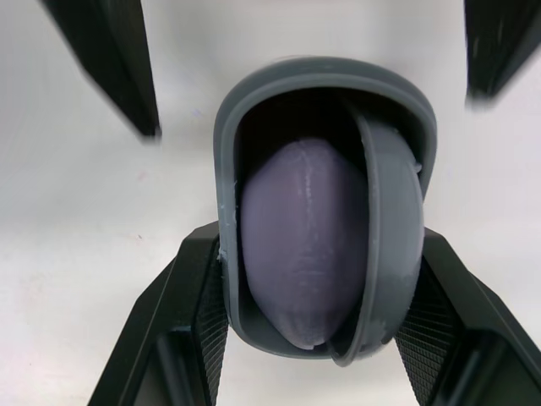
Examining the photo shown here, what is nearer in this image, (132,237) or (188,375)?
(188,375)

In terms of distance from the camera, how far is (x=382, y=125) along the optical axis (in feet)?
0.197

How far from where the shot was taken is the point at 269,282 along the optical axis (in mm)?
62

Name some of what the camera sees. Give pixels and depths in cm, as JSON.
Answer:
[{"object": "soap", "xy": [299, 238], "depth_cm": 5.8}, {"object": "grey lid", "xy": [394, 220], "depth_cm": 5.6}]

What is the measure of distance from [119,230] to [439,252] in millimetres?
128

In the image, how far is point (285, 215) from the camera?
0.192 feet

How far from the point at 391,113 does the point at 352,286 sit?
0.034m

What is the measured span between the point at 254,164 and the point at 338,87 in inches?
0.86

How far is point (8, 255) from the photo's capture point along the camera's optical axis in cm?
14.4

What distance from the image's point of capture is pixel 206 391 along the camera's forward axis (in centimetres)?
6.3

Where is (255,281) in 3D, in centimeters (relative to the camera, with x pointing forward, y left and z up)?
(6.5, 0.3, -1.5)

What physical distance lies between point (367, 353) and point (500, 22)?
2.98 inches

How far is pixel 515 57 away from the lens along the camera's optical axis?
0.071 meters

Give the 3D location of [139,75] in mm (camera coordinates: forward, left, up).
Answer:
(74, 30, 29)

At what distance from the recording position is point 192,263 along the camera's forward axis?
2.61 inches

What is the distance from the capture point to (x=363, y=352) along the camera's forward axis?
0.061m

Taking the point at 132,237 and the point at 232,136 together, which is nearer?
the point at 232,136

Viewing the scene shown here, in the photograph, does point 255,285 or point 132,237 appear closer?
point 255,285
